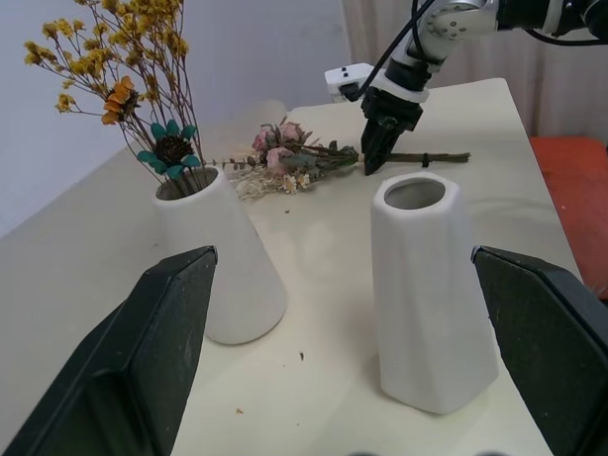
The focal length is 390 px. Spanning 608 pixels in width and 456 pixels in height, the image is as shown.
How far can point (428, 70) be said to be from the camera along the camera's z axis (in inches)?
17.15

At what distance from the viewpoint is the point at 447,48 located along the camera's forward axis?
411mm

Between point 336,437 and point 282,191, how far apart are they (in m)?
0.329

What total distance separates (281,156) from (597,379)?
43.2 centimetres

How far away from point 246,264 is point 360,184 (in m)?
0.235

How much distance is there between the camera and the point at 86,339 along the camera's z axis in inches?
2.48

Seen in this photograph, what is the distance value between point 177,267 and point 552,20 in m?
0.407

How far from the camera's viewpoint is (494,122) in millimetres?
520

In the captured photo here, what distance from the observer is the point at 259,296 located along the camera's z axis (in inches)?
11.71

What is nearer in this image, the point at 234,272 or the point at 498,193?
the point at 234,272

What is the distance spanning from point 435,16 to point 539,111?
3.882ft

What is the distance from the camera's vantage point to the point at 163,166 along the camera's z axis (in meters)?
0.248

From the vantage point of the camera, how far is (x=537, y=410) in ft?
0.246

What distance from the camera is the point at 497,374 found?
0.236m

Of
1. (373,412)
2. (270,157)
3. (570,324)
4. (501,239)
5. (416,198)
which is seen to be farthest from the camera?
(270,157)

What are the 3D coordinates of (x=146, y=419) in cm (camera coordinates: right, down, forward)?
(-2.6, 3.2, 6.3)

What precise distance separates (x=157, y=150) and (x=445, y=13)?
0.305m

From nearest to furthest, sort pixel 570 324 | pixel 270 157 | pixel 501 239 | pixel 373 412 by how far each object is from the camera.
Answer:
pixel 570 324 → pixel 373 412 → pixel 501 239 → pixel 270 157

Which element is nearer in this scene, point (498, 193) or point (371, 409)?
point (371, 409)

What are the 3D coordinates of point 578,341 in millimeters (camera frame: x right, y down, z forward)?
(46, 19, 64)

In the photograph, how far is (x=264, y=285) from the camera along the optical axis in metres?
0.298

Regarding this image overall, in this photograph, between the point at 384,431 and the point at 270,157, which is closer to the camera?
the point at 384,431

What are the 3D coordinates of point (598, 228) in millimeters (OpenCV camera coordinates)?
(712, 0, 929)
